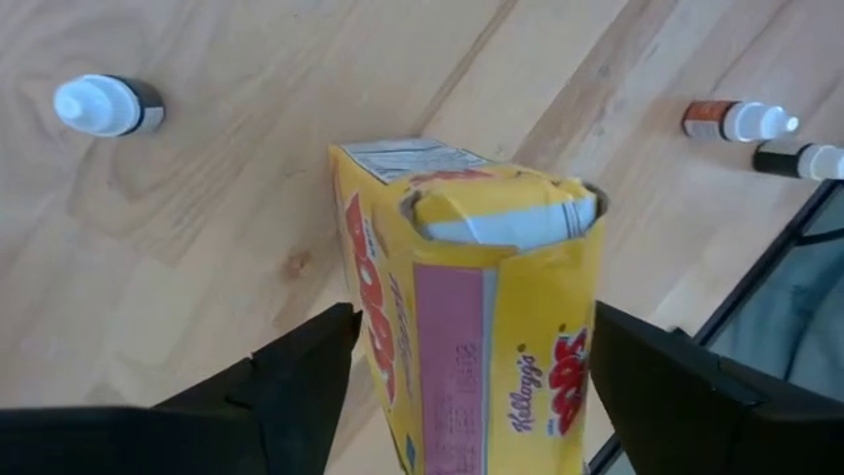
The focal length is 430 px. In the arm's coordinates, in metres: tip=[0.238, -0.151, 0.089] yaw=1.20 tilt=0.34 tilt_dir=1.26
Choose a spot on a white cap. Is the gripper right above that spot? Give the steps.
White cap: pixel (95, 100)
Where the gripper would land: (464, 316)
Gap right in the picture: about -0.089 m
Gap up in the picture: about 0.053 m
Picture right, in the arm's axes = (cos(yaw), sin(yaw)) = (cos(1.20), sin(1.20)) = (0.362, 0.932)
Picture up, in the arm's axes = (-sin(yaw), cos(yaw)) = (-0.932, 0.362)
Move = gap right * picture right + gap up * picture up = -0.089 * (0.362, 0.932) + 0.053 * (-0.932, 0.362) = (-0.082, -0.064) m
New position = tip + move = (0.238, -0.151) + (-0.082, -0.064) = (0.156, -0.215) m
Distance to move = sqrt((-0.082)^2 + (-0.064)^2) = 0.104 m
Lined up (within 0.02 m)? 0.104 >= 0.02, so no
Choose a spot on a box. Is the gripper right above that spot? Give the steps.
Box: pixel (472, 231)
Where the gripper would land: (464, 316)
Gap right in the picture: about -0.013 m
Gap up in the picture: about 0.033 m
Picture right, in the arm's axes = (cos(yaw), sin(yaw)) = (cos(1.20), sin(1.20)) = (0.362, 0.932)
Picture up, in the arm's axes = (-sin(yaw), cos(yaw)) = (-0.932, 0.362)
Move = gap right * picture right + gap up * picture up = -0.013 * (0.362, 0.932) + 0.033 * (-0.932, 0.362) = (-0.035, 0.000) m
New position = tip + move = (0.238, -0.151) + (-0.035, 0.000) = (0.203, -0.151) m
Distance to move = sqrt((-0.035)^2 + 0.000^2) = 0.035 m
Lined up (within 0.02 m)? 0.035 >= 0.02, so no
